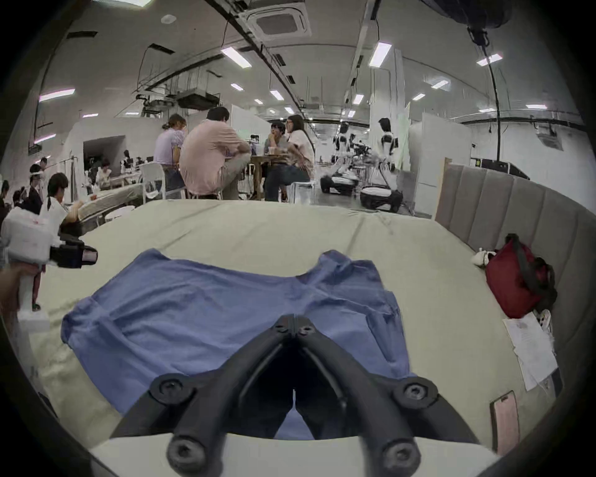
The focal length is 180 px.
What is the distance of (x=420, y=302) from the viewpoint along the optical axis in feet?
0.979

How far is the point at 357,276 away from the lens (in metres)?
0.364

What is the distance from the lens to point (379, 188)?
102.49 inches

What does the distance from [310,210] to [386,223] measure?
0.353 metres

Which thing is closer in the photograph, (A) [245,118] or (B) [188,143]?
(B) [188,143]

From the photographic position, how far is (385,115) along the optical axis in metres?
4.126

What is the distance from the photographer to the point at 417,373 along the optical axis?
0.166m

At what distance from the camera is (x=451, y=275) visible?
1.220 ft

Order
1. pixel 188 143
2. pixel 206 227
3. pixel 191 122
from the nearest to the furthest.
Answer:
pixel 206 227 → pixel 188 143 → pixel 191 122

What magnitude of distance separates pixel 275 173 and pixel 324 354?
207.3 cm

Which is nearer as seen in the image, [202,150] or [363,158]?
[202,150]

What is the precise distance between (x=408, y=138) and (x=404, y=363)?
384.8cm

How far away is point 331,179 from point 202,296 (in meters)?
3.537

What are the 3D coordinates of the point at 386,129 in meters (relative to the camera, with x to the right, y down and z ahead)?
(1.395, -1.720, 2.229)

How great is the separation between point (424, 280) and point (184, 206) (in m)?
1.124

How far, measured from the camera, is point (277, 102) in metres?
6.311

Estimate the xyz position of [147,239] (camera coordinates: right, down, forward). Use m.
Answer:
(-0.542, 0.003, 0.486)

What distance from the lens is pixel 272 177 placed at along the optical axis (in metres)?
1.989

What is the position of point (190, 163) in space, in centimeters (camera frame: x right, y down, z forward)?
(-87.2, -60.7, 117.9)

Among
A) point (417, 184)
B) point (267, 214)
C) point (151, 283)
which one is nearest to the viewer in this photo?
point (151, 283)

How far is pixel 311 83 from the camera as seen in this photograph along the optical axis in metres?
5.674

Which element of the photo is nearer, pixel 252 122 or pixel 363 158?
pixel 363 158

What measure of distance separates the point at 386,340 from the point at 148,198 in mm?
2157
